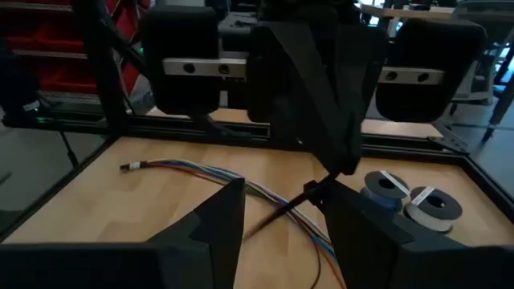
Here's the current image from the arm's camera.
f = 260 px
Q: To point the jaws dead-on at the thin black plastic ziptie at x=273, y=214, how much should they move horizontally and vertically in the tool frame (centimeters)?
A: 0.9 centimeters right; 17.5 centimeters down
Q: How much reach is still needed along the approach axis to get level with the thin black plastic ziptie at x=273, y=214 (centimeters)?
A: 22.7 centimeters
